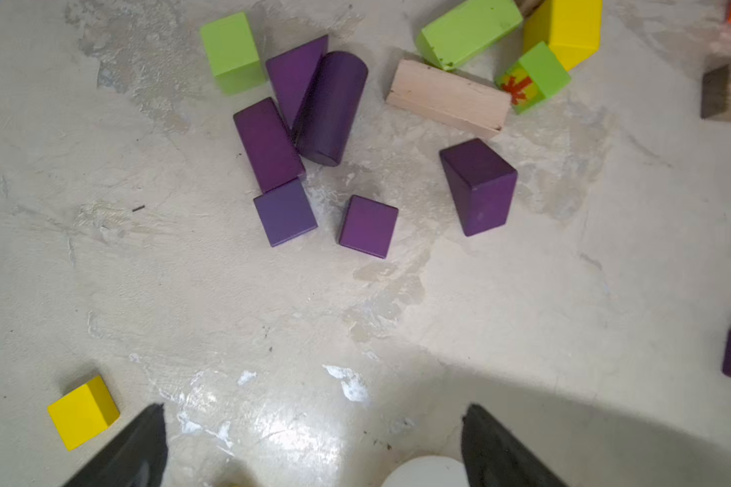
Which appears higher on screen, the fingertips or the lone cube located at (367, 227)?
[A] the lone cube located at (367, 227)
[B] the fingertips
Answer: [A]
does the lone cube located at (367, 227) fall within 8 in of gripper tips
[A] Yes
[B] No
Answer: [A]
